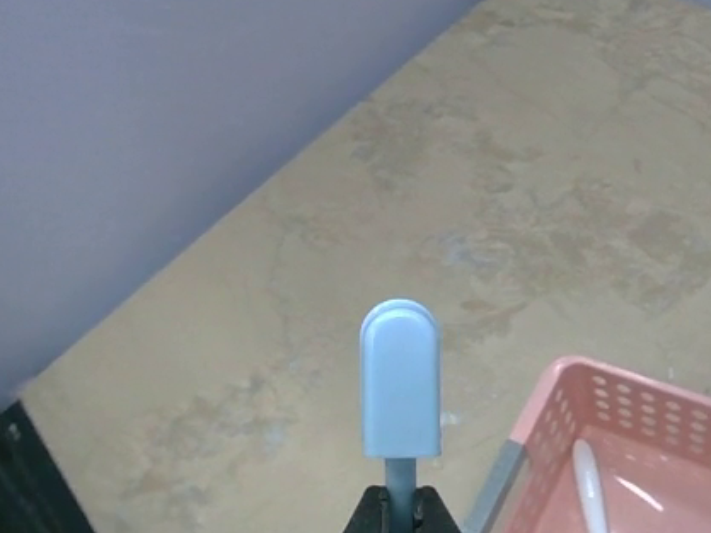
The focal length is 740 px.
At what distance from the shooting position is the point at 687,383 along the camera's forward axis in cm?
48.0

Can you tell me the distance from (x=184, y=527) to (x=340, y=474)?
126 mm

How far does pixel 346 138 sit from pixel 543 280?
269 millimetres

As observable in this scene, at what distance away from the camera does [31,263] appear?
2.202 ft

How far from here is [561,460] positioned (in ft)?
1.537

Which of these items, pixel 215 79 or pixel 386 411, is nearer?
pixel 386 411

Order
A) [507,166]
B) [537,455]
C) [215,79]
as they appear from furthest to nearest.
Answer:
1. [215,79]
2. [507,166]
3. [537,455]

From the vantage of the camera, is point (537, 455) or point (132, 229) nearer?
point (537, 455)

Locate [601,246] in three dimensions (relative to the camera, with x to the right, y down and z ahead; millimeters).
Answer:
(193, -16, 569)

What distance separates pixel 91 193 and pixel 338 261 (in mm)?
226

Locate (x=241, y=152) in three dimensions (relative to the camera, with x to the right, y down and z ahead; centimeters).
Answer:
(-11.0, -11.1, 74.7)

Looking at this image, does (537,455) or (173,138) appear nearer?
(537,455)

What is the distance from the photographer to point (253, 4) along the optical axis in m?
0.678

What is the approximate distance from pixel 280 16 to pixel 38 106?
227 mm

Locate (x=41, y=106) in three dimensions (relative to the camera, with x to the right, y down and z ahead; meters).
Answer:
(-0.247, -0.126, 0.613)

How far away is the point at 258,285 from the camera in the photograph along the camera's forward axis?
669 mm

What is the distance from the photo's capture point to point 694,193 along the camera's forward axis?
1.858ft

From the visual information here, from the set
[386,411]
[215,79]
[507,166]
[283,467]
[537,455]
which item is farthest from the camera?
[215,79]

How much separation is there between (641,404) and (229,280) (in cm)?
39.1

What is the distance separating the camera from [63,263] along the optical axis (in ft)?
2.266

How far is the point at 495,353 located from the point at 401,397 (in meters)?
0.431

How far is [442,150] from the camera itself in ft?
2.259

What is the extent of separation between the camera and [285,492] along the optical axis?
54.0 centimetres
